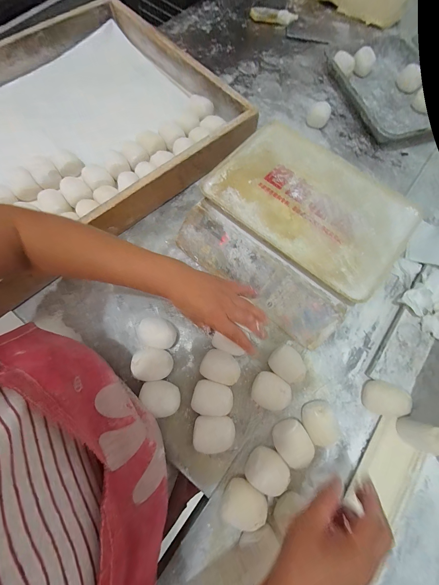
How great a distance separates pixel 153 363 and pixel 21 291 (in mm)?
278

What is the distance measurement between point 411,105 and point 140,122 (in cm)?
73.2

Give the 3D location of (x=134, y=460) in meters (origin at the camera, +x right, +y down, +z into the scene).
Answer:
(-0.104, 0.205, 0.292)

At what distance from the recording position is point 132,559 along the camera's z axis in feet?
0.76

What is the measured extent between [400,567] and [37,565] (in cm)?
47.7

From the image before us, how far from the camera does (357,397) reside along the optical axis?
0.42m

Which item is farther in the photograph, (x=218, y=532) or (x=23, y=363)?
(x=218, y=532)

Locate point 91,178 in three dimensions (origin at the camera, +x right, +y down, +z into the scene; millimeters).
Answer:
(-258, -230, 483)

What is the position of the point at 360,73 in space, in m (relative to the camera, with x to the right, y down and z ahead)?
(0.400, -0.622, 0.681)

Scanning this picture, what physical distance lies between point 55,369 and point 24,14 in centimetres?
176.4

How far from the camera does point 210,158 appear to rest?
20.00 inches

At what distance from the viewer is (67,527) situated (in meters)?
0.19

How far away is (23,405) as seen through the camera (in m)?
0.21

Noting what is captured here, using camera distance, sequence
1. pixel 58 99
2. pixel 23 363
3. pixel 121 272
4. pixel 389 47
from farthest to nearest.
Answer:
pixel 389 47
pixel 58 99
pixel 121 272
pixel 23 363

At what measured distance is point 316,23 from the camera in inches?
29.54

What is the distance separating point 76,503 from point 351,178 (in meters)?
0.58

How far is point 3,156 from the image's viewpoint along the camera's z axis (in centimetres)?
61.3

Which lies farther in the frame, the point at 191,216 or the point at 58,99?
the point at 58,99

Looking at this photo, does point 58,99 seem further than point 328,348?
Yes

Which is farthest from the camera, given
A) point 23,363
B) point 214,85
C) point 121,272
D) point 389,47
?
point 389,47

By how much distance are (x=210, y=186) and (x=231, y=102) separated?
0.885 feet

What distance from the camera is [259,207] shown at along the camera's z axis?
41.4 centimetres

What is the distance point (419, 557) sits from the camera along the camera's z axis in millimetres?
348
